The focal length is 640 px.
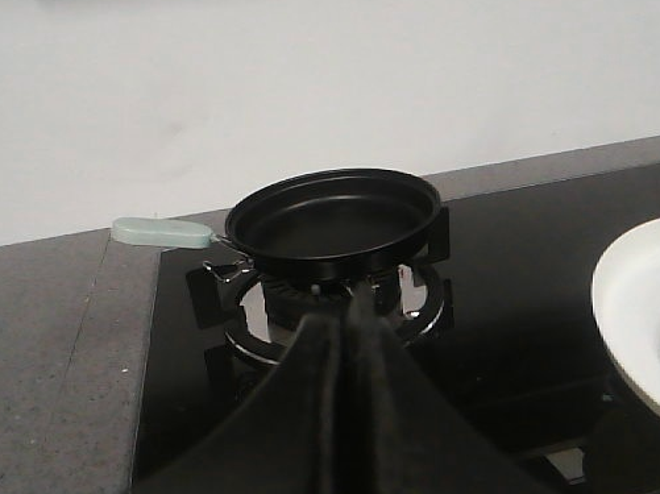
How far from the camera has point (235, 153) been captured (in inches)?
29.13

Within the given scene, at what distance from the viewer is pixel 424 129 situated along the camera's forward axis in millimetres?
772

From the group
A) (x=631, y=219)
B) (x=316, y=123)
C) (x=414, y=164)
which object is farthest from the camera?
(x=414, y=164)

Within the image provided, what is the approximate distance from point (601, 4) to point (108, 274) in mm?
628

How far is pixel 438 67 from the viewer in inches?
29.15

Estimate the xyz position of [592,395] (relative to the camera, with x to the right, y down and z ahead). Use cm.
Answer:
(16.3, 9.2, 40.3)

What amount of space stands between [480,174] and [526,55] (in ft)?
0.49

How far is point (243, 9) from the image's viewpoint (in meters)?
0.67

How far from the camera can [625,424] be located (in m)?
0.38

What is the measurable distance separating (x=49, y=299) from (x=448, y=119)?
477 mm

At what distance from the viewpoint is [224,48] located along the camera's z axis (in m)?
0.69

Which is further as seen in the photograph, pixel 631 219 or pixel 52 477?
pixel 631 219

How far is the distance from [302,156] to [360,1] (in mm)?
184

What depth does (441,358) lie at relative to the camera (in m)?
0.45

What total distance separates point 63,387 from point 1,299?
0.18 m

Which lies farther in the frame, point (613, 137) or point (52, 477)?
point (613, 137)

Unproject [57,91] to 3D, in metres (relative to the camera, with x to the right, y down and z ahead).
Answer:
(-0.280, -0.160, 0.672)

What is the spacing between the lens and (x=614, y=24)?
759 mm

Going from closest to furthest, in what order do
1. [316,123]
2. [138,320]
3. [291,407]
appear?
1. [291,407]
2. [138,320]
3. [316,123]

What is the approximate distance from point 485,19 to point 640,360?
49.2 centimetres

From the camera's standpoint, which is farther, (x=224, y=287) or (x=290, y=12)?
(x=290, y=12)

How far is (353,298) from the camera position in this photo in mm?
438

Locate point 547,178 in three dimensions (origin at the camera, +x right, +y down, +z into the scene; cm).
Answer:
(25.3, -8.0, 74.4)
